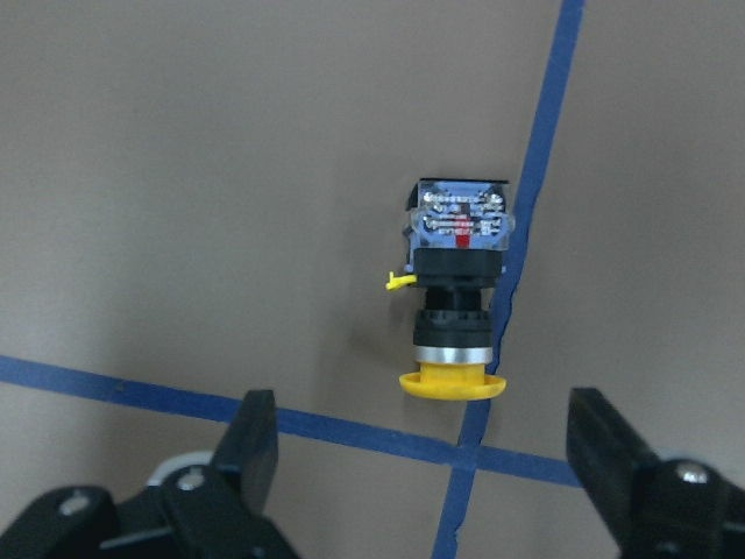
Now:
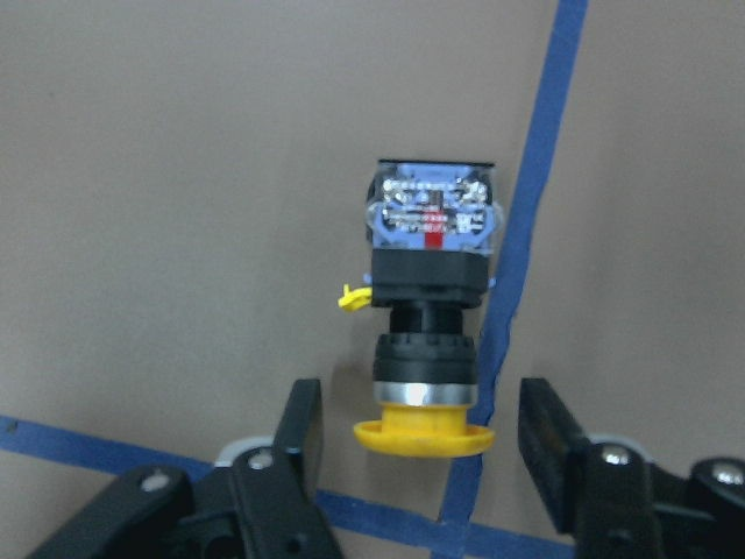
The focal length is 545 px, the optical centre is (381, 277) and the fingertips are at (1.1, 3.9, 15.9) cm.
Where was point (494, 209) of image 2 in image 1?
[508, 216]
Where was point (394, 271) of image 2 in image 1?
[433, 265]
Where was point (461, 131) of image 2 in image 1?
[474, 143]
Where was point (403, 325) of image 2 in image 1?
[439, 304]
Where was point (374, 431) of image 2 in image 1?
[414, 381]
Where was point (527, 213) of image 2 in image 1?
[527, 210]
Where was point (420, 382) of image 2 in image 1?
[453, 347]
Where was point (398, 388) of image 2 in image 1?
[435, 351]
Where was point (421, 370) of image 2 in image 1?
[454, 338]
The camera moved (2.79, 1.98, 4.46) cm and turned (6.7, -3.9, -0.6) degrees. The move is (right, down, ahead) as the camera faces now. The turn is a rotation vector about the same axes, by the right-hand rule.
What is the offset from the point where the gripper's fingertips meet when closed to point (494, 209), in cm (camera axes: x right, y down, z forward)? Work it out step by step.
Match in image 1: (508, 216)
Lens distortion: small
Without the rotation = (508, 216) rotated by (-6.7, 3.9, 0.6) degrees = (547, 281)
Shift in y = 281 - 209 = 72 px
Pixels from centre = 281 - 277 = 4 px
Depth = (focal length · move down - pixels from centre · move ahead) / shift = (545 · 1.98 - 4 · 4.46) / 72 = (1079.1 - 17.84) / 72 = 1061.26 / 72 = 14.7 cm
Right of the camera = (x - centre x) · depth / focal length = (494 - 381) · 14.7 / 545 = 3.0 cm
Down from the camera = (y - centre y) · depth / focal length = (209 - 277) · 14.7 / 545 = -1.8 cm
Offset = (right, down, depth) - fingertips = (3.0, -1.8, 14.7) - (1.1, 3.9, 15.9) = (1.9, -5.7, -1.2) cm
Would the fingertips close on that exact spot? no
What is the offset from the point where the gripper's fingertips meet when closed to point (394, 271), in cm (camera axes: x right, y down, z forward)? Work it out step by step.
Match in image 1: (433, 265)
Lens distortion: small
Without the rotation = (433, 265) rotated by (-6.7, 3.9, 0.6) degrees = (471, 330)
Shift in x = 471 - 394 = 77 px
Pixels from centre = 471 - 381 = 90 px
Depth = (focal length · move right - pixels from centre · move ahead) / shift = (545 · 2.79 - 90 · 4.46) / 77 = (1520.55 - 401.4) / 77 = 1119.15 / 77 = 14.5 cm
Right of the camera = (x - centre x) · depth / focal length = (394 - 381) · 14.5 / 545 = 0.3 cm
Down from the camera = (y - centre y) · depth / focal length = (271 - 277) · 14.5 / 545 = -0.2 cm
Offset = (right, down, depth) - fingertips = (0.3, -0.2, 14.5) - (1.1, 3.9, 15.9) = (-0.8, -4.1, -1.4) cm
Would the fingertips close on that exact spot? no
